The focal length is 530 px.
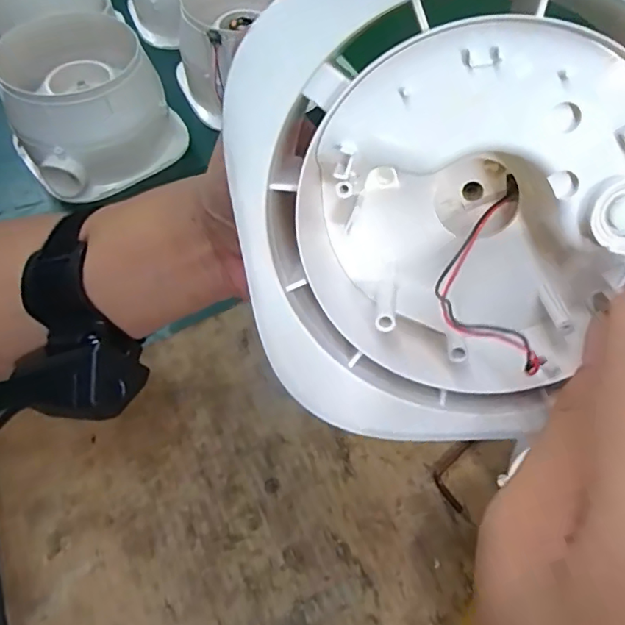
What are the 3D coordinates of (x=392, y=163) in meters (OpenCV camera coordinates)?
(0.022, -0.042, 0.141)

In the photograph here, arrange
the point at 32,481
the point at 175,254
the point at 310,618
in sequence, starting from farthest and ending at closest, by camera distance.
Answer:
the point at 32,481
the point at 310,618
the point at 175,254

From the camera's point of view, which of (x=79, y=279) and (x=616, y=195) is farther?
(x=79, y=279)

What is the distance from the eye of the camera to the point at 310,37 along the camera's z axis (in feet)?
0.394

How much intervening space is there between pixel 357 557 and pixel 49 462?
0.660 ft

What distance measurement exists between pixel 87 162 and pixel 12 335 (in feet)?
0.635

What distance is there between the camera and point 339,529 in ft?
1.143

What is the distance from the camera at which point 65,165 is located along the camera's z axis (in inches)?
17.51

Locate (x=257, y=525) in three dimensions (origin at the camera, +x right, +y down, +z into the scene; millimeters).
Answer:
(-31, 125, 349)

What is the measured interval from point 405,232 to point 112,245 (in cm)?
16.0

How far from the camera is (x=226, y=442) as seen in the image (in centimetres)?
37.2

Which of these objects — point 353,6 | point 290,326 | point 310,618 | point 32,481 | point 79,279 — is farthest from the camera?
point 32,481

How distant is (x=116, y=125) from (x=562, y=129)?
39.1cm

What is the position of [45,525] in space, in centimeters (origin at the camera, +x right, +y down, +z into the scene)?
(-15.5, 12.1, 34.9)

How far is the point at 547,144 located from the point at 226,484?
298mm

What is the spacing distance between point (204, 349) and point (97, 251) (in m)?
0.145

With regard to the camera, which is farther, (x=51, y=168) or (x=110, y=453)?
(x=51, y=168)

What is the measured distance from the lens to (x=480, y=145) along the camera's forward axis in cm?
13.3

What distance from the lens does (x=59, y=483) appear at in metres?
0.359

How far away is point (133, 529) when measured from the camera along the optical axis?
347 mm

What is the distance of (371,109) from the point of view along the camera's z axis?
13.1cm

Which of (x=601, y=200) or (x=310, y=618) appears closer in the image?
(x=601, y=200)

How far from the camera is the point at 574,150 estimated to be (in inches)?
5.07
